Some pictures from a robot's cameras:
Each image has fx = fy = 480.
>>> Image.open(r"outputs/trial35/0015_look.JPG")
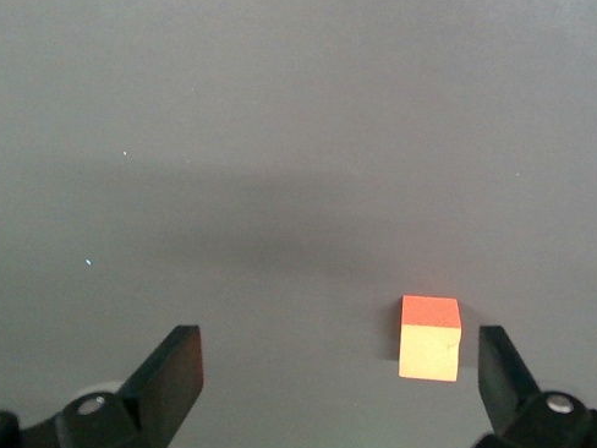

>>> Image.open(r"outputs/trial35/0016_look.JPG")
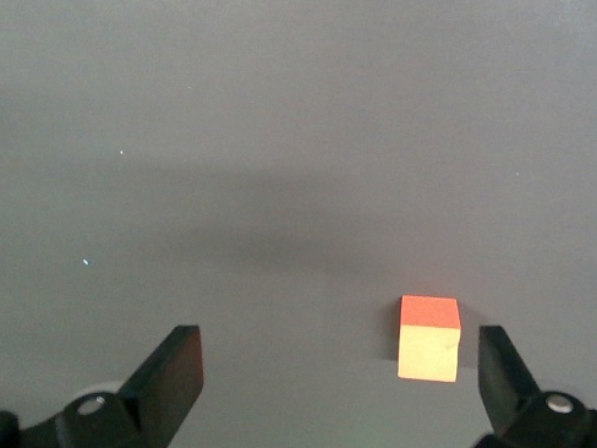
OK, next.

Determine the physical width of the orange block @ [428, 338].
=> About 5.9cm
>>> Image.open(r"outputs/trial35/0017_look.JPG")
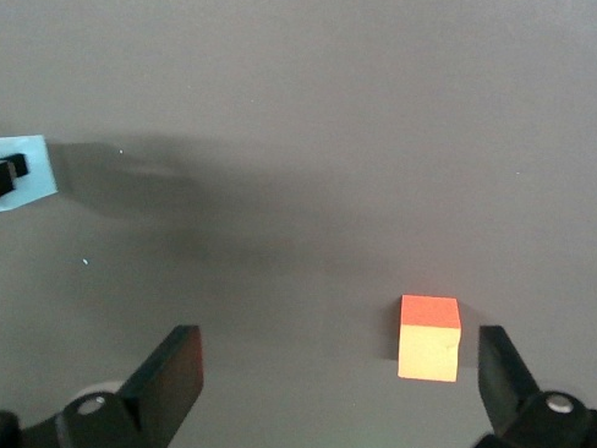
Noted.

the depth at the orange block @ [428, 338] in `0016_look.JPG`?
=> About 46.6cm
